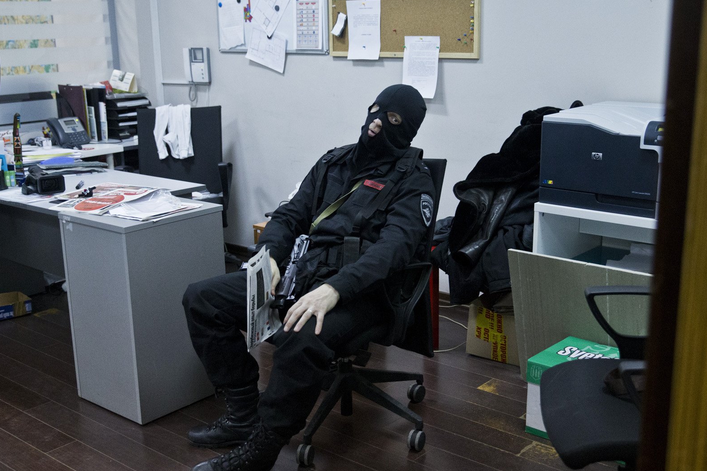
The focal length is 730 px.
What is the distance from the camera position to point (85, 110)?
14.7 ft

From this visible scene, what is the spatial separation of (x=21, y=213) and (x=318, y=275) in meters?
1.69

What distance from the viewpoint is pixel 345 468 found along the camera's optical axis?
2365mm

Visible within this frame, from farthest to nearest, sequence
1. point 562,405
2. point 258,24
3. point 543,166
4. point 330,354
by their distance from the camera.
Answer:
point 258,24 → point 543,166 → point 330,354 → point 562,405

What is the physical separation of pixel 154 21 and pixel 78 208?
256cm

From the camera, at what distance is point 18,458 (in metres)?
2.44

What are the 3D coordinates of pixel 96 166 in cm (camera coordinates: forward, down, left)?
(366, -35, 130)

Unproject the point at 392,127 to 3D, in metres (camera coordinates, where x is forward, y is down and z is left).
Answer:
(2.55, -0.38, -0.14)

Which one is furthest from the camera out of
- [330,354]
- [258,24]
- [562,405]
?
[258,24]

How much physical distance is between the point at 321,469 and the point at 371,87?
2.17 m

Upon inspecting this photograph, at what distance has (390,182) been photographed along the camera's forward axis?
251 cm

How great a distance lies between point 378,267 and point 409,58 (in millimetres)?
1690

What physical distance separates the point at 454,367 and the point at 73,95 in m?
2.98

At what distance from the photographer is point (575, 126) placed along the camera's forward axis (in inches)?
103

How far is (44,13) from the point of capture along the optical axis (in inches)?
181

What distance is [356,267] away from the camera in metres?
2.29

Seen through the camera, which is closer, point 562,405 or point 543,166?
point 562,405

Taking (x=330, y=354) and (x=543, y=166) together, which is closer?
(x=330, y=354)

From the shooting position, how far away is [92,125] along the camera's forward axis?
177 inches

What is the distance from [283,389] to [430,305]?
2.12 feet

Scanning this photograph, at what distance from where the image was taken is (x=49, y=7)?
4.64 m

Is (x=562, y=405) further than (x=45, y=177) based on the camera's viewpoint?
No

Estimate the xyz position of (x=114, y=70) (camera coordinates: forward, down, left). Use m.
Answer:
(5.04, -1.15, 1.66)
